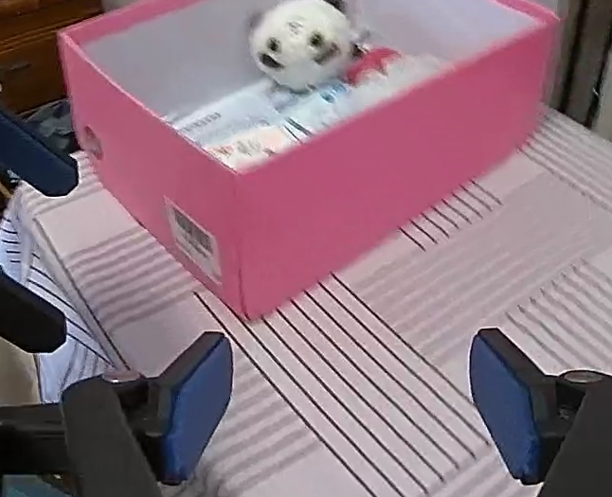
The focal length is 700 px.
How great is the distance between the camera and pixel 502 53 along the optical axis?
0.43 metres

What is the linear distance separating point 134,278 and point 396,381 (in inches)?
6.71

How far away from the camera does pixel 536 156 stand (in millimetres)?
519

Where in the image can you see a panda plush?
(297, 40)

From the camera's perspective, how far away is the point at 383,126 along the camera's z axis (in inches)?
14.88

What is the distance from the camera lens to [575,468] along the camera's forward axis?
0.233ft

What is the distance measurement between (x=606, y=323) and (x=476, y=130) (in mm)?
154

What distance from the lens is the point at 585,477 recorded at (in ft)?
0.23

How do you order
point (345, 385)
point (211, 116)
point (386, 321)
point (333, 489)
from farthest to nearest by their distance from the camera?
1. point (211, 116)
2. point (386, 321)
3. point (345, 385)
4. point (333, 489)

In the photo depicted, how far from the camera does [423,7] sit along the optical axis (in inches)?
21.65

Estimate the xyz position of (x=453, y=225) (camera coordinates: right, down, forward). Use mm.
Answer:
(98, -15, 463)

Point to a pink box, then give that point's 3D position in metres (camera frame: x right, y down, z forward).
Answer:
[359,186], at (0.030, -0.035, 0.398)

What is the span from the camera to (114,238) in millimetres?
451

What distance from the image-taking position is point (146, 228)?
1.500 ft

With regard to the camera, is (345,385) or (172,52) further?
(172,52)

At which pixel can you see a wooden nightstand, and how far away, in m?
(27, 35), 1.143 m

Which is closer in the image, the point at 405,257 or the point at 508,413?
the point at 508,413

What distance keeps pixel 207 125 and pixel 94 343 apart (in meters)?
0.21

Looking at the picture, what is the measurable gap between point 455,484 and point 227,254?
16.3cm

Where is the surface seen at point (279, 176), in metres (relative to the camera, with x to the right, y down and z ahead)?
(-0.013, -0.035, 0.344)
